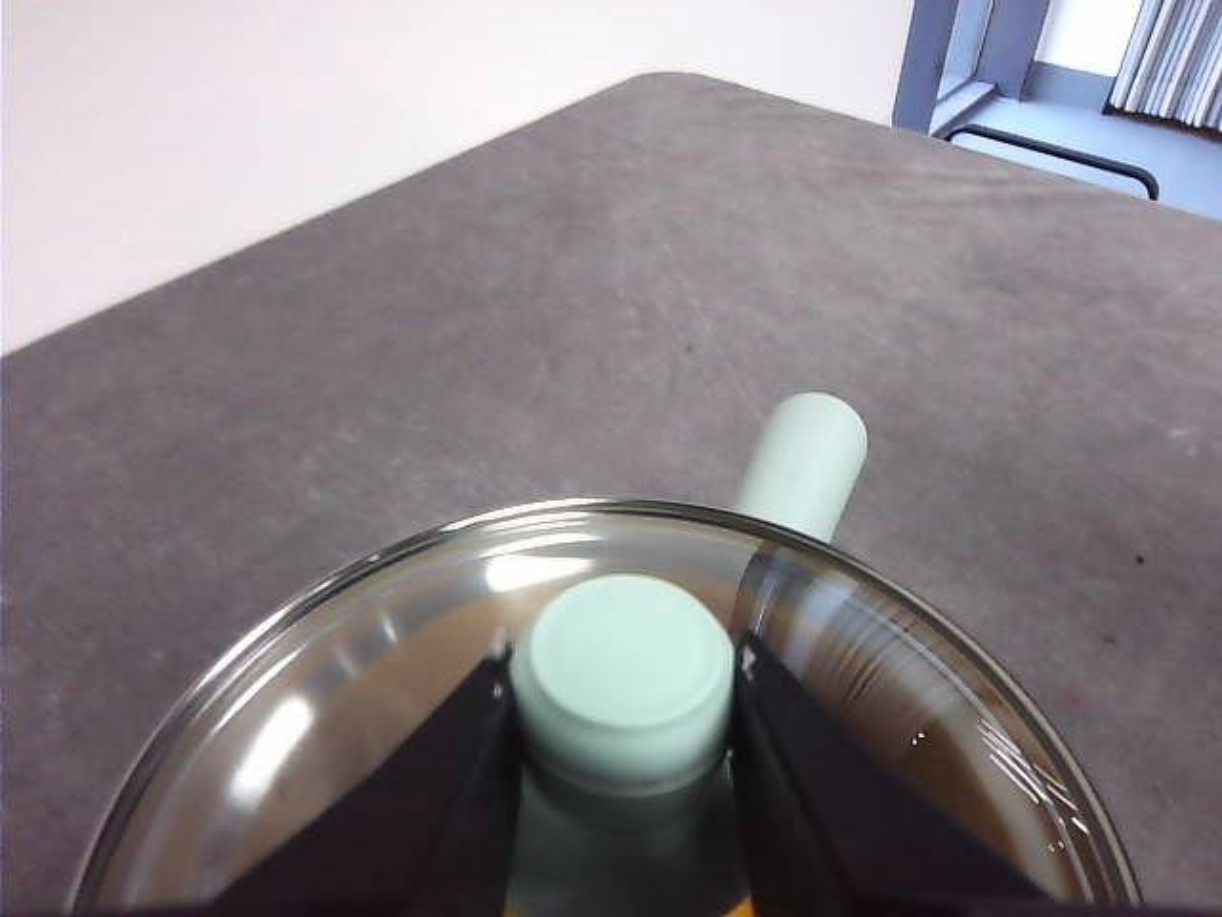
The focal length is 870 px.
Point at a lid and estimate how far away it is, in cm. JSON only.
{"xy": [308, 705], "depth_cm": 16.3}
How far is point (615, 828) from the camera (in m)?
0.111
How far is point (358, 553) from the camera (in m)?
0.375
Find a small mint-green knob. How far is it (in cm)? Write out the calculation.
Position in the image: (621, 669)
Endpoints: (621, 575), (621, 795)
Apparent size = 795 - 575 = 220 px
Physical size ~ 2.8 cm
Distance = focal length * physical size / apparent size = 870 * 2.8 / 220 = 11.1 cm
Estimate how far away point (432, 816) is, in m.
0.081
